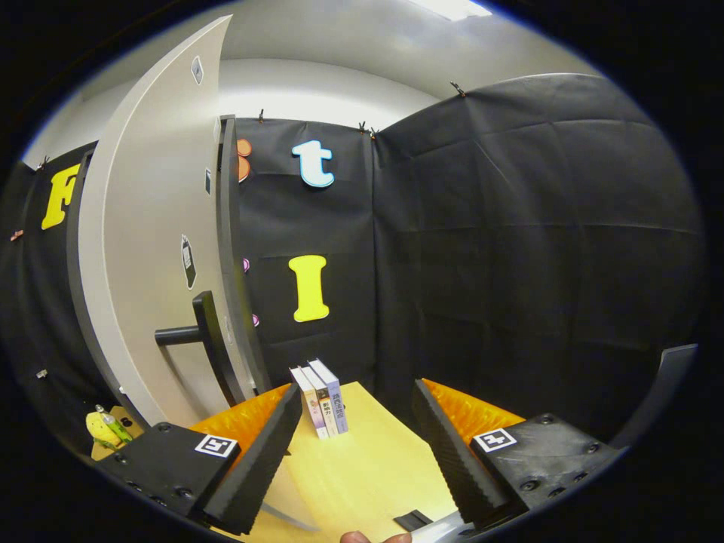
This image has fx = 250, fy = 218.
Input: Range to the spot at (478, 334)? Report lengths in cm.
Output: Roughly 77.3 centimetres from the viewpoint.
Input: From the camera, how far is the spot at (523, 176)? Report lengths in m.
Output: 0.584 metres or so.
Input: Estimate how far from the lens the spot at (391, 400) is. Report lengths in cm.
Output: I'd estimate 112.4 centimetres.
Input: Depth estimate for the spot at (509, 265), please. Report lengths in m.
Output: Around 0.674 metres.
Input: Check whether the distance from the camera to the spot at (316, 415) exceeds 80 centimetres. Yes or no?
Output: No.
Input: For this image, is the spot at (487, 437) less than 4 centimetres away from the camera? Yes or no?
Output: No.
